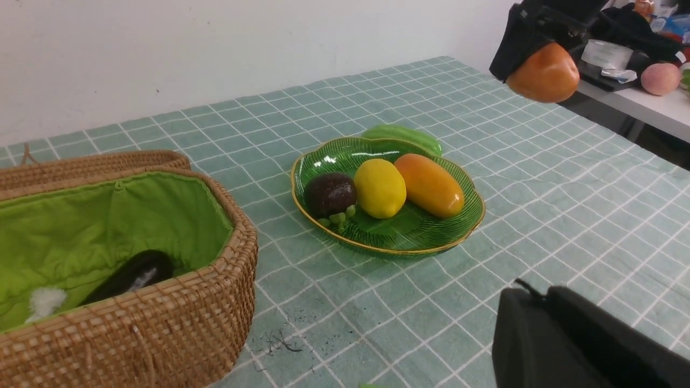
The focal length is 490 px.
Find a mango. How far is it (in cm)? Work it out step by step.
Position in the image: (434, 190)
Edges: (394, 162), (462, 209)
Span in the image = sqrt((462 - 394)^2 + (209 - 162)^2) = 83 px
True span ≈ 10.5 cm
Distance = focal length * true span / span in the image = 490 * 10.5 / 83 = 62.0 cm
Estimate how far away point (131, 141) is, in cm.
67.8
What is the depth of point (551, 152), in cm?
83.2
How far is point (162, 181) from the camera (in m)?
0.426
